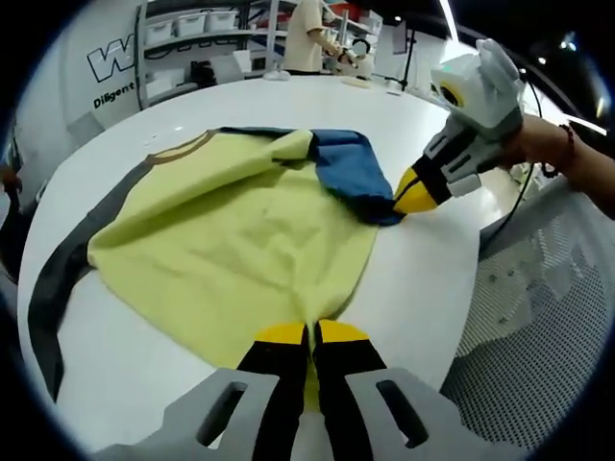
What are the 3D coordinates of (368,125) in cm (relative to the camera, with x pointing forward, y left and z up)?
(40.9, -12.8, 24.0)

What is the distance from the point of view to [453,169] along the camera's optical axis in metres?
0.15

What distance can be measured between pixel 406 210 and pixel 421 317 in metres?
0.11

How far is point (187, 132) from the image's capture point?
0.32 m

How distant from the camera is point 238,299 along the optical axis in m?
0.13

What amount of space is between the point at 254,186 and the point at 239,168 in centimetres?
2.7

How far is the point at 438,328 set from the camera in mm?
127

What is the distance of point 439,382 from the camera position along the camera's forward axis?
0.10 m

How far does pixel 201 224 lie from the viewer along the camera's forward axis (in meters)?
0.17

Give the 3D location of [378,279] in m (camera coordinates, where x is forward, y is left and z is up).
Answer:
(0.155, -0.053, -0.039)

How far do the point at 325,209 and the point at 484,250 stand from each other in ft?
0.69

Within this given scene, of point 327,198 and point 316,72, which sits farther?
point 316,72

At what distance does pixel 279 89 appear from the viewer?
0.63 meters

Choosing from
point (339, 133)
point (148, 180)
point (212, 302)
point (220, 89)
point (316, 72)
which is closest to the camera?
point (212, 302)

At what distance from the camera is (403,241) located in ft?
0.61

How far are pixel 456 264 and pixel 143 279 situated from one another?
29.4cm

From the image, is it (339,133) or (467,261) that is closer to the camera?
(467,261)

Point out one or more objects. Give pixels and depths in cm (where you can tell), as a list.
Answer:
- person (307,34)
- grey sleeve (57,278)
- round white table (422,278): 15.9 cm
